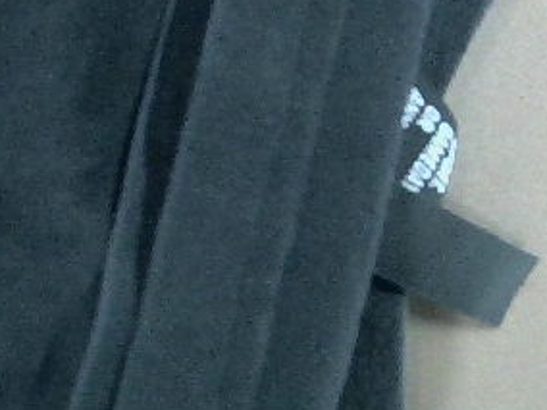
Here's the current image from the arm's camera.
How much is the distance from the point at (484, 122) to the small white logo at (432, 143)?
2.0 centimeters

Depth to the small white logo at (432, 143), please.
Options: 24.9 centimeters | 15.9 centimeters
15.9 centimeters

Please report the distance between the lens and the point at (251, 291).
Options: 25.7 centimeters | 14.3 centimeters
14.3 centimeters

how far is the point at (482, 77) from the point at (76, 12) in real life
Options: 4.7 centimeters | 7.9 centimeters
7.9 centimeters

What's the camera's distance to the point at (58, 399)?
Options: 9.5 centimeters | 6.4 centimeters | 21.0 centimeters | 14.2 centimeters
14.2 centimeters

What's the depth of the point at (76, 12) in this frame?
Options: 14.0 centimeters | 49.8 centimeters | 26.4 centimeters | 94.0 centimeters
14.0 centimeters

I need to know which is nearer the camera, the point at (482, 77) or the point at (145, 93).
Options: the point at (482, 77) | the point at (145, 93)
the point at (145, 93)

